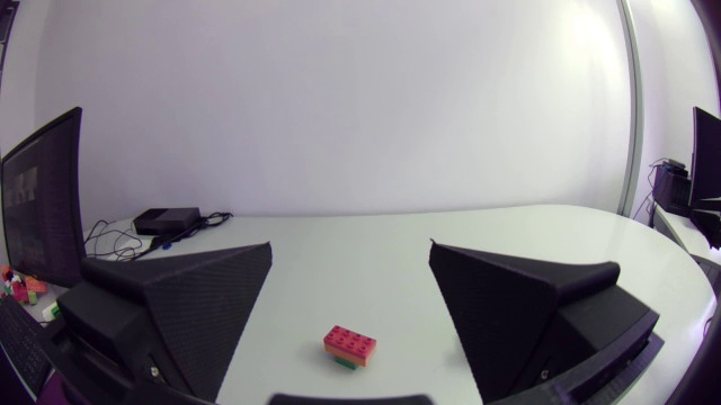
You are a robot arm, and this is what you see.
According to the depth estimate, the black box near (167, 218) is 65.9 cm from the camera.
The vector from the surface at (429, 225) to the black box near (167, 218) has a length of 81.1 cm.
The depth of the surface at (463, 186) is 78.4 cm.
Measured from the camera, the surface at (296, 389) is 24.6 cm away.
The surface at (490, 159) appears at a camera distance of 75.5 cm.
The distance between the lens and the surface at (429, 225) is 70.9 cm.
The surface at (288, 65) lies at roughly 68.0 cm from the camera.
